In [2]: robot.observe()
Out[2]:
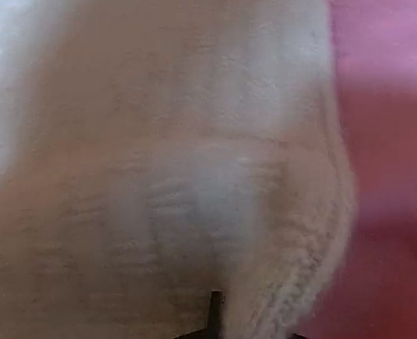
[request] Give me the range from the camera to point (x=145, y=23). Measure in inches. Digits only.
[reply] 8.8
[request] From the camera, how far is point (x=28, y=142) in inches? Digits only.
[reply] 7.8
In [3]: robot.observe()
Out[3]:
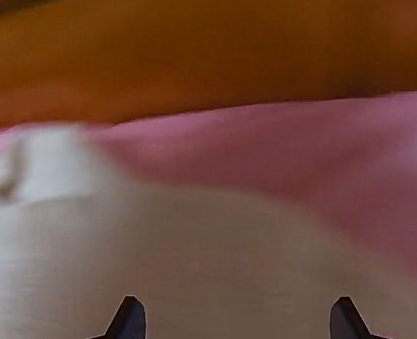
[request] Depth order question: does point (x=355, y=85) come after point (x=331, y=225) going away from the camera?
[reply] yes
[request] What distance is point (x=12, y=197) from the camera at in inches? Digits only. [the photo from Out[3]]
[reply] 8.7
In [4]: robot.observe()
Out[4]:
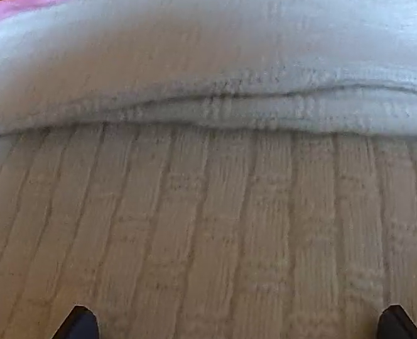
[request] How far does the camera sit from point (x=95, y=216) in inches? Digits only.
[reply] 5.6
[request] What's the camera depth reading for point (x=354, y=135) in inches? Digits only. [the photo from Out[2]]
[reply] 6.1
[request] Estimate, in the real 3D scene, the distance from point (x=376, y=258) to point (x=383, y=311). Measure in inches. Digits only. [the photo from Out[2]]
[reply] 0.8
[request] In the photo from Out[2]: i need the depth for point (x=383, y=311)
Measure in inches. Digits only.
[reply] 4.7
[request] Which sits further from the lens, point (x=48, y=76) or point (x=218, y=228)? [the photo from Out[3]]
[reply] point (x=48, y=76)
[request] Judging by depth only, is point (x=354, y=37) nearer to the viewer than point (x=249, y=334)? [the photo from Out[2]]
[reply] no
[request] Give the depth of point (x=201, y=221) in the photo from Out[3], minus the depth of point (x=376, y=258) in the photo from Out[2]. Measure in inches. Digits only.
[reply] 2.2
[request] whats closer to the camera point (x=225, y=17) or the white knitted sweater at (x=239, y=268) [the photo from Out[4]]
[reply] white knitted sweater at (x=239, y=268)
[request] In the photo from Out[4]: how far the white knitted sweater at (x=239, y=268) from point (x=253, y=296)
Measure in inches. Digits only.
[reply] 0.4
